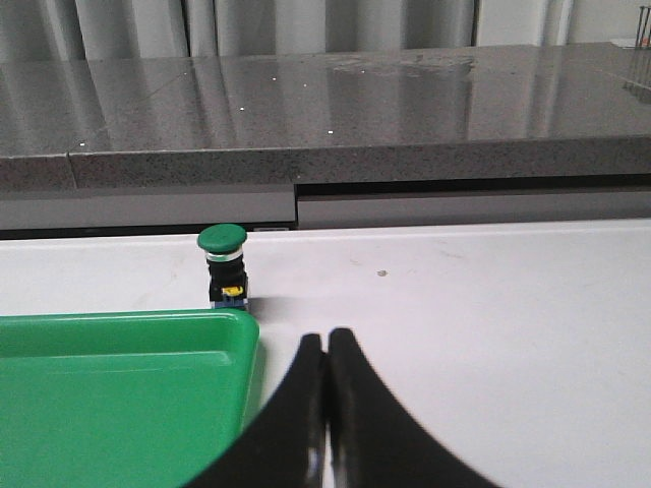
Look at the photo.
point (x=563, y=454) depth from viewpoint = 0.299 m.
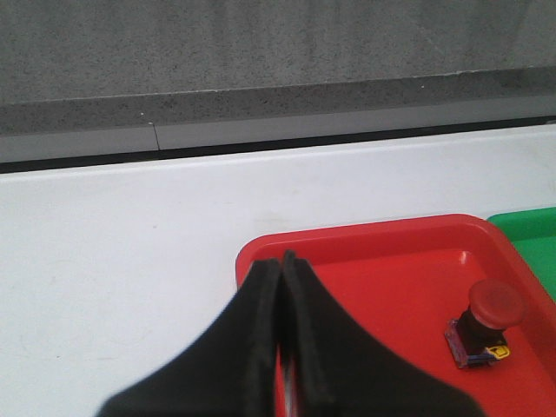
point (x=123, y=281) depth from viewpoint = 0.412 m.
